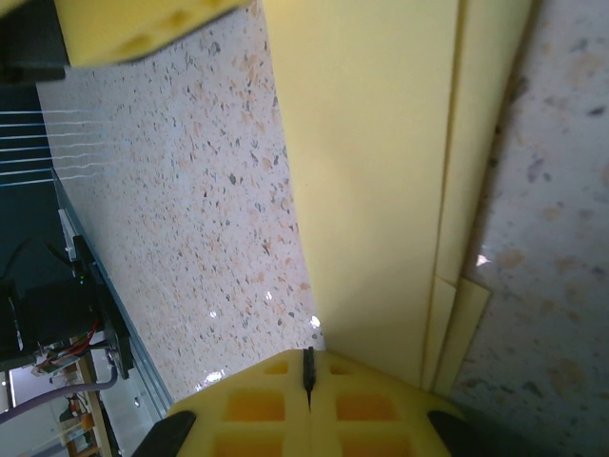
* **deeper of the layered paper @ [381, 171] and point [310, 320]:** Point [310, 320]
* **point [297, 176] depth value:** 8.4 cm
* **viewer distance to point [319, 306]:** 8.9 cm
